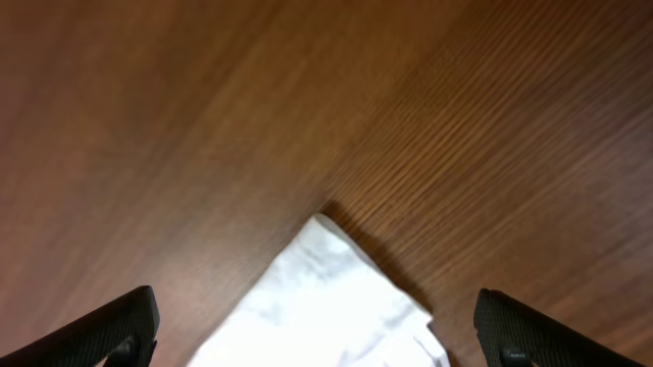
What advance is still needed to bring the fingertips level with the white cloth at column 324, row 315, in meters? 0.08
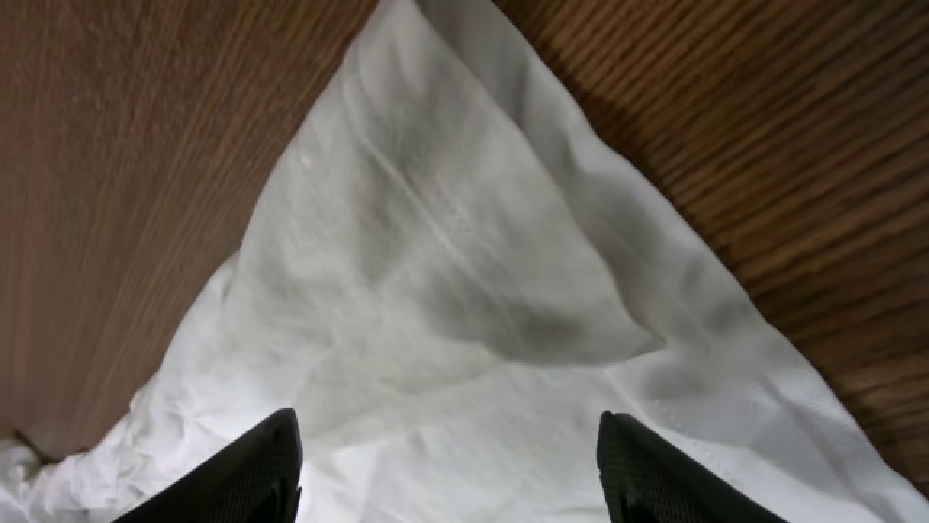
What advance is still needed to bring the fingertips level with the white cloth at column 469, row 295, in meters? 0.03
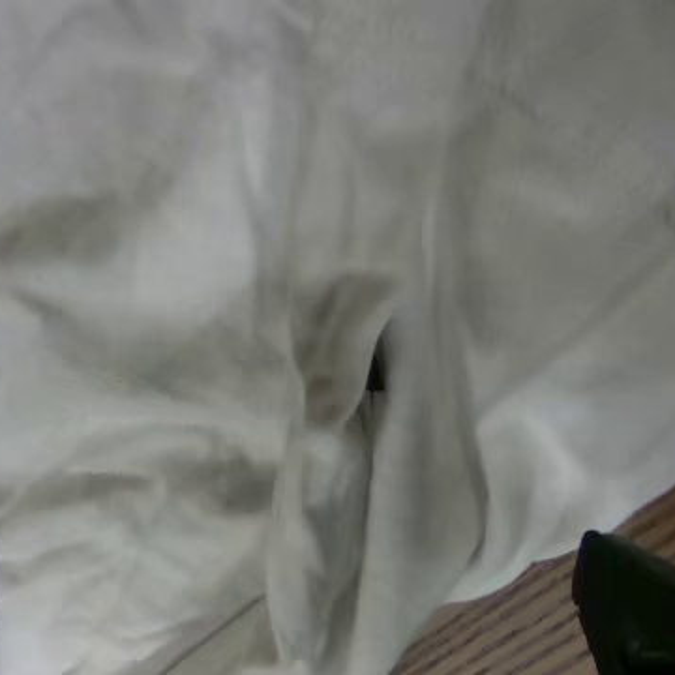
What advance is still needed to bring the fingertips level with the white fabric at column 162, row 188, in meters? 0.07
